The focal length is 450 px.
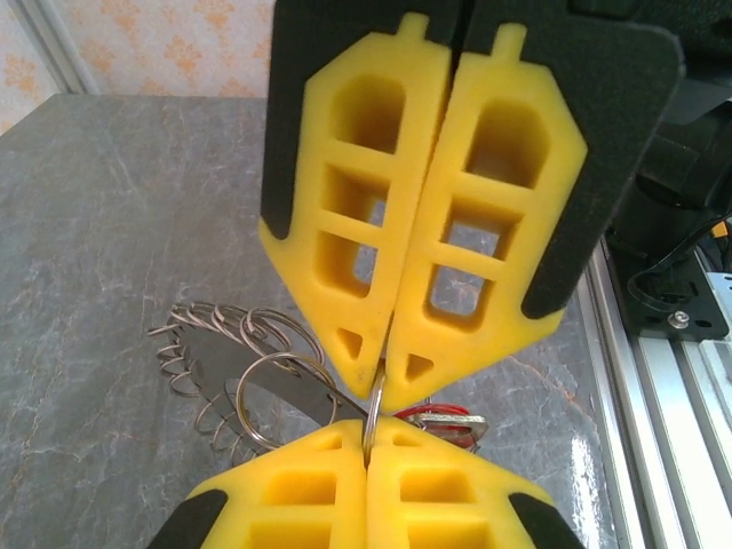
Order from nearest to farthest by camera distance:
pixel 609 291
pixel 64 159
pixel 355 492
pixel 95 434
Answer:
pixel 355 492 < pixel 95 434 < pixel 609 291 < pixel 64 159

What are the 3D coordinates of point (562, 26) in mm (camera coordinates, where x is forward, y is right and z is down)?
(54, 25, -30)

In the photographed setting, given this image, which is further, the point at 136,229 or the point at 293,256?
the point at 136,229

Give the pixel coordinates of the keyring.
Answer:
[374,410]

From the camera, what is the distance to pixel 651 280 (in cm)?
36.1

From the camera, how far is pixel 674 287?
0.356 metres

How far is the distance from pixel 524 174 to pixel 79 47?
83.4 centimetres

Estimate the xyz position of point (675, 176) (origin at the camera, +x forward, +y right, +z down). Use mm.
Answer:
(304, 215, -67)

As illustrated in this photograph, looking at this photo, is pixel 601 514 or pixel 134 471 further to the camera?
pixel 134 471

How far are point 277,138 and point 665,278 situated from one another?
1.284 feet

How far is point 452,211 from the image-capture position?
0.071 m

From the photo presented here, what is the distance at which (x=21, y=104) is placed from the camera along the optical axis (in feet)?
2.107

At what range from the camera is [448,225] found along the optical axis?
0.241 feet

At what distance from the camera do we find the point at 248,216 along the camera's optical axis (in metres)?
0.457

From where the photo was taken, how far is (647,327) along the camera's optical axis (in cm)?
33.4

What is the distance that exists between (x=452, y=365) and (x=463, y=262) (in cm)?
1.9

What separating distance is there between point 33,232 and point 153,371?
0.245 metres

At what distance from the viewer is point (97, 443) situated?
1.004 ft
